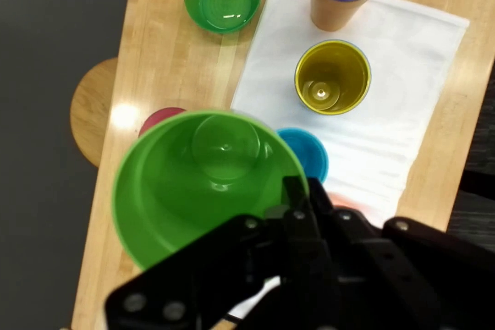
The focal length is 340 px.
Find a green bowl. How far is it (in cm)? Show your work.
Position in the image: (222, 16)
Edges: (190, 16), (252, 16)
Size in the image = 252 - 190 = 62 px
Physical size ~ 9.9 cm
Depth = focal length * physical size / size in the image = 340 * 9.9 / 62 = 54.3 cm
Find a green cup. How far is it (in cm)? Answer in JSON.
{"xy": [207, 164], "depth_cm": 25.2}
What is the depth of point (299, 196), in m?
0.14
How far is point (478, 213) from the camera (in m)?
1.46
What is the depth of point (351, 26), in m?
0.54
